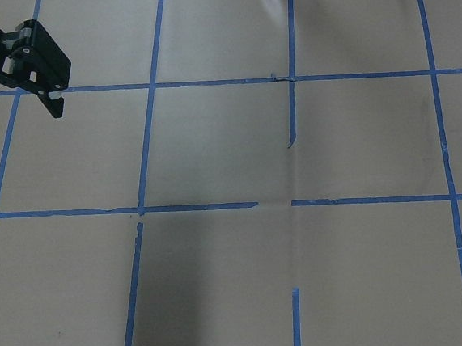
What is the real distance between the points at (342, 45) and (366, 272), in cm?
42.1
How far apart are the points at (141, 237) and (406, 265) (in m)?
0.403
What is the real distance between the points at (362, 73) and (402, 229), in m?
0.296
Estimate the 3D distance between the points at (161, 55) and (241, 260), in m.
0.426
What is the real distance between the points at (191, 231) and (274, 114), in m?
0.246
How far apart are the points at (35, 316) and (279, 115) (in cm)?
49.4
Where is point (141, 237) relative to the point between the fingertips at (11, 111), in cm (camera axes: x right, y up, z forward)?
4.1, -13.5, 33.4
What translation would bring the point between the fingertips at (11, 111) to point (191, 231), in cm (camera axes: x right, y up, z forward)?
11.8, -12.6, 33.4
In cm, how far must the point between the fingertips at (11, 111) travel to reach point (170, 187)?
38.3
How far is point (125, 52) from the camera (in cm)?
103.2
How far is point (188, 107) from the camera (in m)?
0.975
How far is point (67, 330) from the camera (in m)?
0.826
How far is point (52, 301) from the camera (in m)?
0.836
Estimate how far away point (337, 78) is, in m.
0.979
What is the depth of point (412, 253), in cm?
83.8
